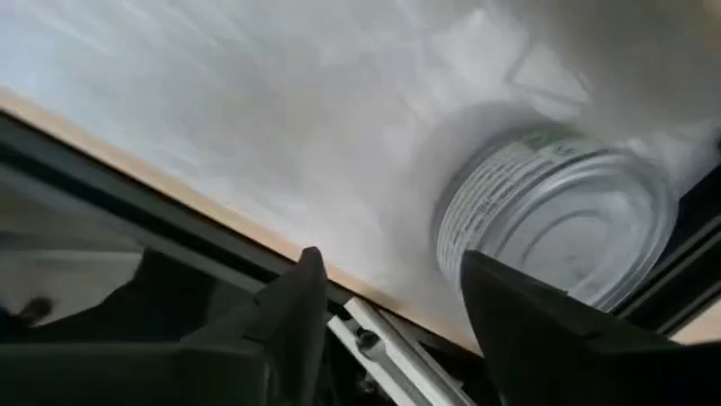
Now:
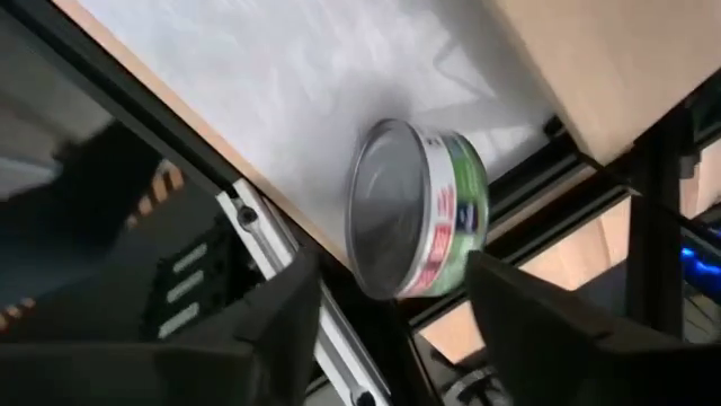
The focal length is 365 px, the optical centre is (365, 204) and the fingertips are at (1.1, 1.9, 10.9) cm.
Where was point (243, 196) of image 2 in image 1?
[359, 318]
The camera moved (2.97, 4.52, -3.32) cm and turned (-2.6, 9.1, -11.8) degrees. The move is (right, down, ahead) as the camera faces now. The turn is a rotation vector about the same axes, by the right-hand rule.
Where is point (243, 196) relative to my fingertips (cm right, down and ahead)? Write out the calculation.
In image 1: (359, 318)
Lens distortion: small
Without the rotation = (359, 318) rotated by (2.6, -9.1, 11.8) degrees = (279, 293)
Disparity in y = 293 - 196 = 97 px
Pixels from centre = 293 - 204 = 89 px
Depth = (focal length * move down - pixels from centre * move ahead) / disparity = (365 * 4.52 - 89 * (-3.32)) / 97 = (1649.8 - (-295.48)) / 97 = 1945.28 / 97 = 20.1 cm
Right of the camera = (x - centre x) * depth / focal length = (243 - 365) * 20.1 / 365 = -6.7 cm
Down from the camera = (y - centre y) * depth / focal length = (196 - 204) * 20.1 / 365 = -0.4 cm
Offset = (right, down, depth) - fingertips = (-6.7, -0.4, 20.1) - (1.1, 1.9, 10.9) = (-7.8, -2.3, 9.2) cm
Between the fingers? no
